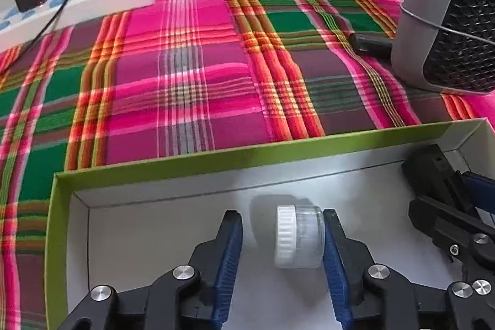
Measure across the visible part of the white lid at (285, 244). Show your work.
Real size ≈ 2.7 cm
Opposite edges: (285, 267), (287, 205)
Size in pixels = √((287 − 285)² + (267 − 205)²) = 62 px
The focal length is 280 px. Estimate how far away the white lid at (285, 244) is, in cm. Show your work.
Depth = focal length × real size ÷ size in pixels = 280 × 2.7 ÷ 62 = 12.2 cm
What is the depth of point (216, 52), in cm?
19.6
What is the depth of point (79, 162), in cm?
13.4
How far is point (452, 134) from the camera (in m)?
0.149
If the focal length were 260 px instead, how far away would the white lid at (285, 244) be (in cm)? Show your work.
Depth = focal length × real size ÷ size in pixels = 260 × 2.7 ÷ 62 = 11.3 cm
